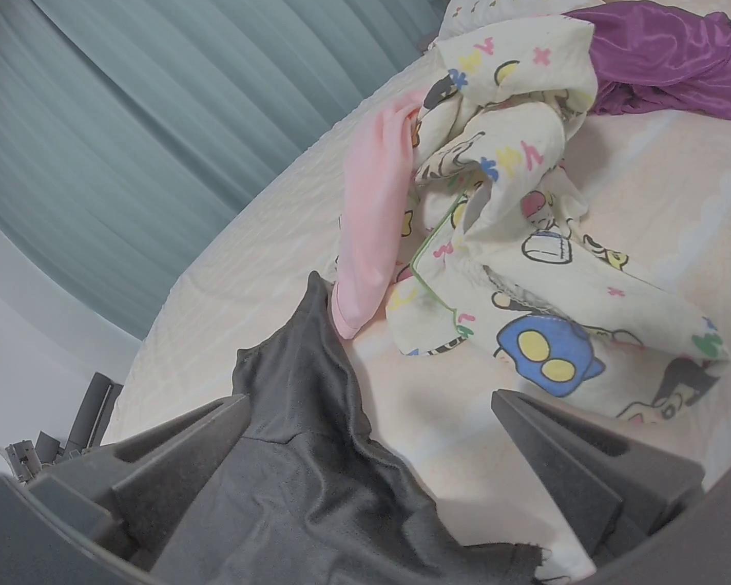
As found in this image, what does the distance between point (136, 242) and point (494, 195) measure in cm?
200.0

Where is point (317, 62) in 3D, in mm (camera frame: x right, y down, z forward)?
(-218, -1028, 928)

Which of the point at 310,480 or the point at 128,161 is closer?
the point at 310,480

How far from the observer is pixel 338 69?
0.964 meters

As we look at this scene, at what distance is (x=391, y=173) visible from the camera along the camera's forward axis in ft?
0.428

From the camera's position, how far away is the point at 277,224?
52.4 centimetres

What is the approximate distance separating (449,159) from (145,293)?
2.274m

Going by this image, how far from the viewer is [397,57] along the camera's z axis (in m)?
0.969

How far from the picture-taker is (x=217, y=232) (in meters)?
1.426

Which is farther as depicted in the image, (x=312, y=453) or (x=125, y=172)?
(x=125, y=172)

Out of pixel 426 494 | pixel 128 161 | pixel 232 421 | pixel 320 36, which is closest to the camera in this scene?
pixel 232 421

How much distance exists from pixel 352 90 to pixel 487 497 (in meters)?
1.410

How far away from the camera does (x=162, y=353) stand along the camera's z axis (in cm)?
58.1

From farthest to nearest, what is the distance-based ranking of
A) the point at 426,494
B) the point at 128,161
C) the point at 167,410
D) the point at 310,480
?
1. the point at 128,161
2. the point at 167,410
3. the point at 310,480
4. the point at 426,494

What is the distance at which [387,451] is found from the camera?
0.444ft

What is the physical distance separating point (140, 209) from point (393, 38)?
65.60 inches

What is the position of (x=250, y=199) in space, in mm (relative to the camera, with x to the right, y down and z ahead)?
(-629, -500, 1323)

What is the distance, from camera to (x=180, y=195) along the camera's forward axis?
1229 mm

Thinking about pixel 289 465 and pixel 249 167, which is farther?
pixel 249 167

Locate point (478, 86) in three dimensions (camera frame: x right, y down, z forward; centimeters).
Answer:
(5.1, -9.0, 9.1)

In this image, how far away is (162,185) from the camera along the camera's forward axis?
1.166m

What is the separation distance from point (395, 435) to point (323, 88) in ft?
4.456

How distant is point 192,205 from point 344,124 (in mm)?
1059
